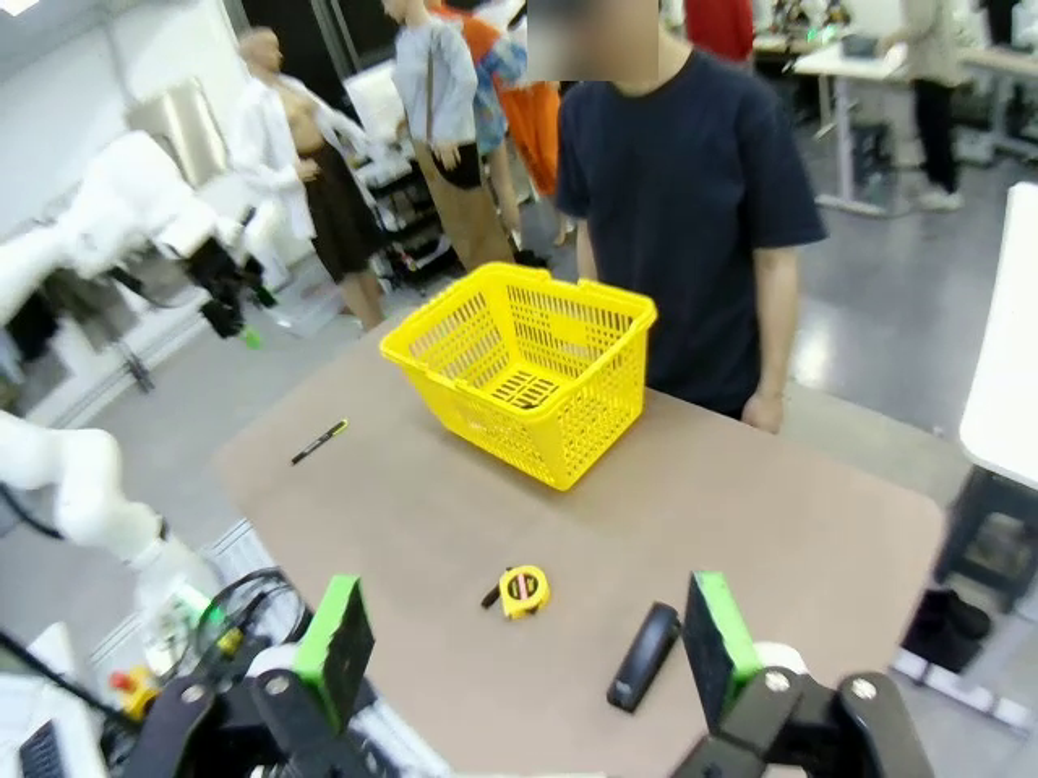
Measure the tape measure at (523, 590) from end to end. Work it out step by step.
Physical span ≈ 6.9 cm
Edge pixels: (504, 615), (540, 570)
Apparent span = sqrt((540 - 504)^2 + (615 - 570)^2) = 58 px
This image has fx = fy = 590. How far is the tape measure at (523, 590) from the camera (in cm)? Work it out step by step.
Depth = focal length * physical span / apparent span = 590 * 6.9 / 58 = 70.2 cm
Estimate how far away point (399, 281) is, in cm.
351.5
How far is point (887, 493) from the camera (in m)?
0.648
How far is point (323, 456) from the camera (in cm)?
102.3
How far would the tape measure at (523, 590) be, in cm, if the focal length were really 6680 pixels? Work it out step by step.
Depth = focal length * physical span / apparent span = 6680 * 6.9 / 58 = 794.7 cm
